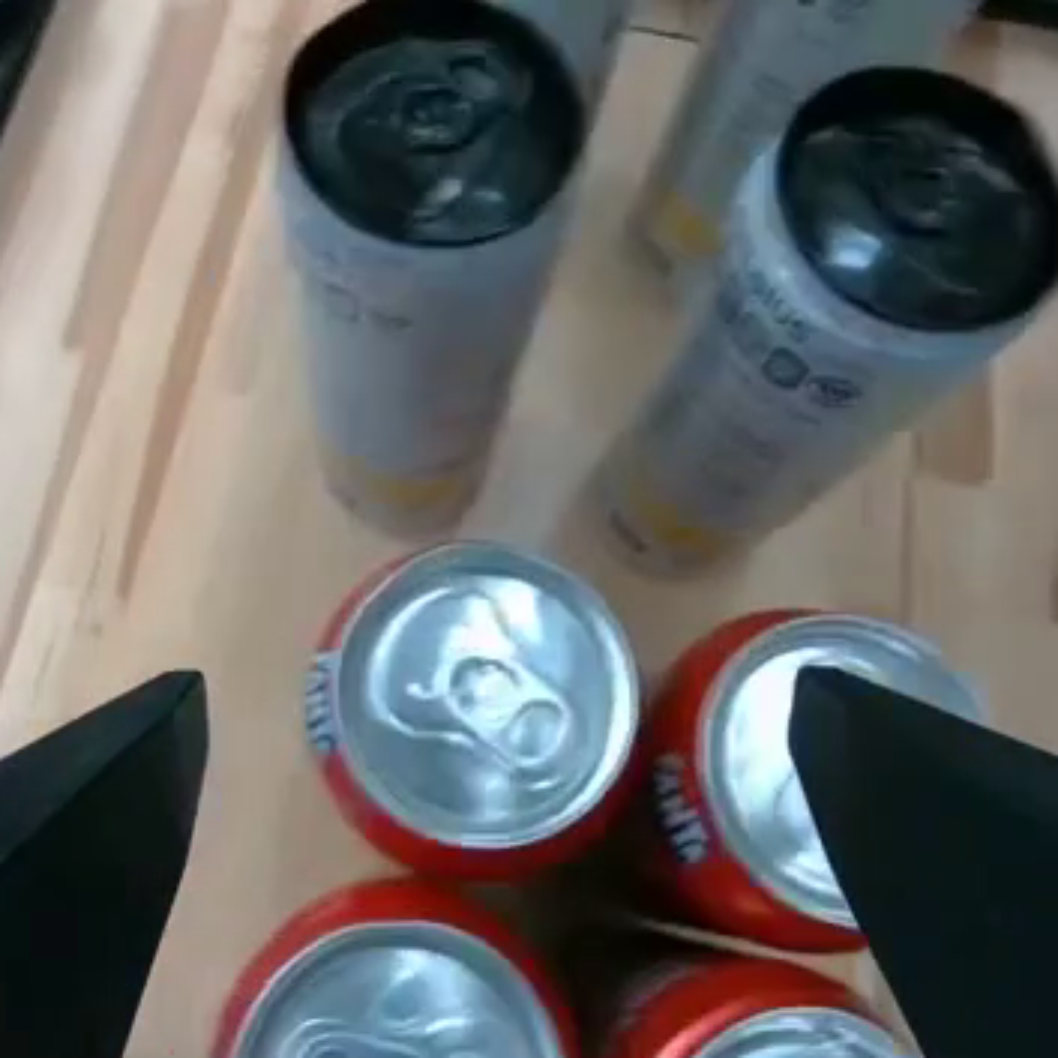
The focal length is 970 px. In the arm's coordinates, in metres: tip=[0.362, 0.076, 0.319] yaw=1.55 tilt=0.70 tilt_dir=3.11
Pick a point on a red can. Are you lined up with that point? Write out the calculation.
Red can: at (397, 987)
Going straight down, the gripper lands at: (477, 781)
Error right in the picture ≈ -0.014 m
Error up in the picture ≈ -0.032 m
Picture right, in the arm's axes = (cos(yaw), sin(yaw)) = (cos(1.55), sin(1.55)) = (0.021, 1.000)
Picture up, in the arm's axes = (-sin(yaw), cos(yaw)) = (-1.000, 0.021)
Move = error right × picture right + error up × picture up = -0.014 × (0.021, 1.000) + (-0.032) × (-1.000, 0.021) = (0.032, -0.015) m
Target = tip + move = (0.362, 0.076) + (0.032, -0.015) = (0.394, 0.061) m
Length of the move = √(0.032² + (-0.015)²) = 0.035 m
Lined up (within 0.02 m)? 0.035 ≥ 0.02, so no
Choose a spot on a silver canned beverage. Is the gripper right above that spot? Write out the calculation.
Silver canned beverage: at (897, 256)
Going straight down, the gripper lands at: (477, 781)
Error right in the picture ≈ 0.072 m
Error up in the picture ≈ 0.084 m
Picture right, in the arm's axes = (cos(yaw), sin(yaw)) = (cos(1.55), sin(1.55)) = (0.021, 1.000)
Picture up, in the arm's axes = (-sin(yaw), cos(yaw)) = (-1.000, 0.021)
Move = error right × picture right + error up × picture up = 0.072 × (0.021, 1.000) + 0.084 × (-1.000, 0.021) = (-0.082, 0.074) m
Target = tip + move = (0.362, 0.076) + (-0.082, 0.074) = (0.280, 0.150) m
Length of the move = √((-0.082)² + 0.074²) = 0.110 m
Lined up (within 0.02 m)? 0.110 ≥ 0.02, so no
